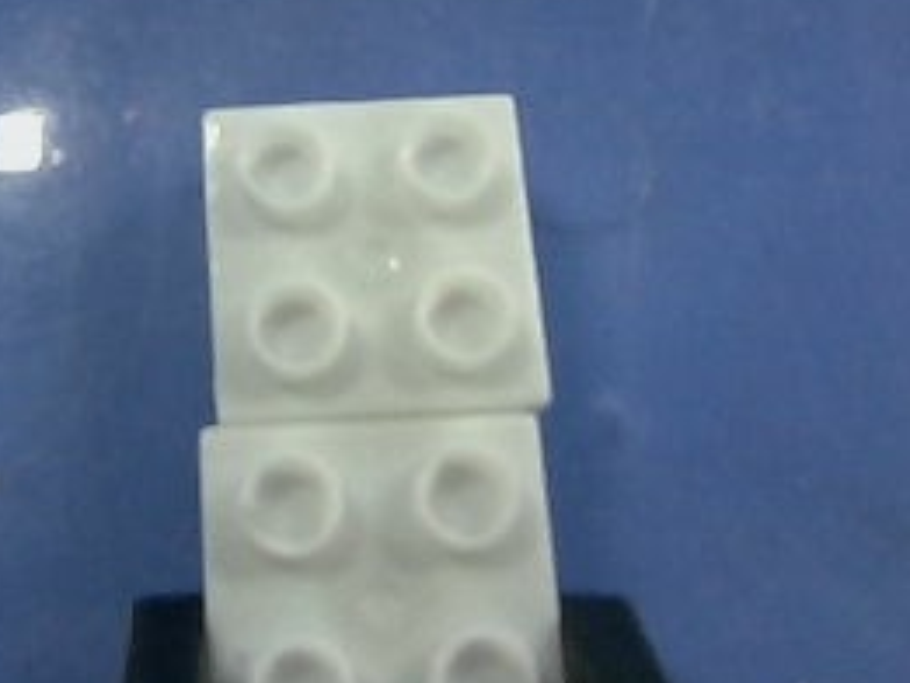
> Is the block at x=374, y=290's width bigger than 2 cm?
yes
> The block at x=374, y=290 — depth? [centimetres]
15.8 cm
